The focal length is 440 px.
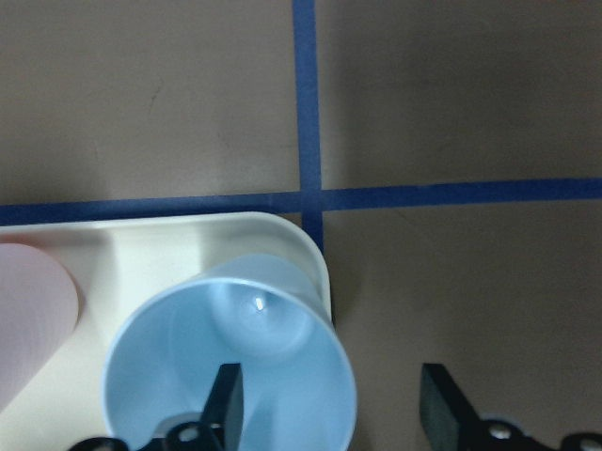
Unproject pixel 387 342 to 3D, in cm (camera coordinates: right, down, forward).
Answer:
(4.1, 5.7, 21.5)

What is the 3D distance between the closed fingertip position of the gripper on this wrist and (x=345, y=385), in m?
0.02

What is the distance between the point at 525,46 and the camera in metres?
0.19

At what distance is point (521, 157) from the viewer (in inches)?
7.85

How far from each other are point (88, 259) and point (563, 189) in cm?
22.6

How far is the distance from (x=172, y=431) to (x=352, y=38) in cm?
16.8

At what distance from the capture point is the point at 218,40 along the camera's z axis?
19.4cm

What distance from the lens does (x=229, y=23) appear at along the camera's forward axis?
7.58 inches

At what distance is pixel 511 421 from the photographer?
0.22m

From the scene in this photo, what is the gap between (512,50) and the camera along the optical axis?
0.630ft

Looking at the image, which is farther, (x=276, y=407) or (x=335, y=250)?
(x=335, y=250)

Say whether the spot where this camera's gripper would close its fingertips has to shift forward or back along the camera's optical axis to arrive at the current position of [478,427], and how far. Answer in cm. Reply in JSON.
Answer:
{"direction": "back", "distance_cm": 4.9}

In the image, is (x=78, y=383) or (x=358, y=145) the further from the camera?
(x=78, y=383)

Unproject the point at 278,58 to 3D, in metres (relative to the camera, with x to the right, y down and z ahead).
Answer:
(-0.011, -0.075, 0.195)

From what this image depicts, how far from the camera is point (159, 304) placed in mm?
159

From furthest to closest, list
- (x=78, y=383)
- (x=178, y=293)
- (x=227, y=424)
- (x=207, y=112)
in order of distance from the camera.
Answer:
1. (x=78, y=383)
2. (x=207, y=112)
3. (x=178, y=293)
4. (x=227, y=424)

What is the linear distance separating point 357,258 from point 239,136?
80 mm

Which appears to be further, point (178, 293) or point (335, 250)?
point (335, 250)

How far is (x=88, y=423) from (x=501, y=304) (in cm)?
21.7

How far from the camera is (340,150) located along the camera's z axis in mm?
201

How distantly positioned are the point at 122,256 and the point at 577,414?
9.41 inches

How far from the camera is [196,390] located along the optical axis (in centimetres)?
17.7

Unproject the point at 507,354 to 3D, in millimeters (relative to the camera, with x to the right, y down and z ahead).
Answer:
(101, 63, 215)

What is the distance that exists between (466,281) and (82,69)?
8.01 inches

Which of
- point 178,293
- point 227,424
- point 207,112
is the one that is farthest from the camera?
point 207,112

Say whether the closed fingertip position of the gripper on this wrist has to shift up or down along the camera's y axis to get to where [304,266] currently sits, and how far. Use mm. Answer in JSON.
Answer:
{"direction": "up", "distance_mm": 39}

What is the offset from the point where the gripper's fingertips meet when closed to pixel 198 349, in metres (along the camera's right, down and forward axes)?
(-0.058, -0.004, 0.031)
